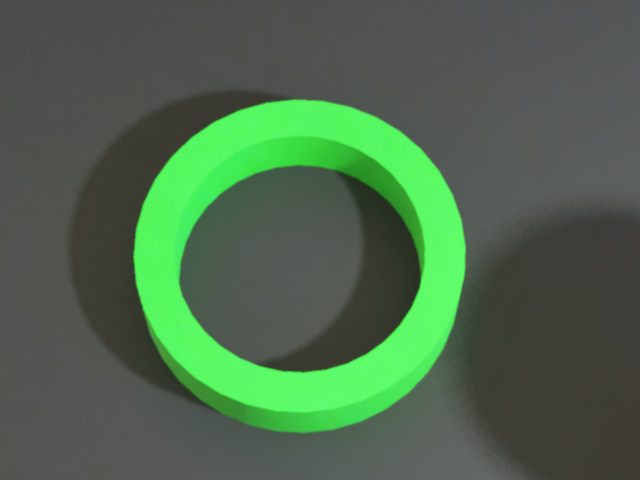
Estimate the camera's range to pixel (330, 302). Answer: About 63.0 centimeters from the camera.
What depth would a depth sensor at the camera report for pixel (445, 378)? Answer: It's roughly 62.2 centimeters from the lens.
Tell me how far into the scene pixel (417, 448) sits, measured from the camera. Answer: I'd say 61.4 centimeters.
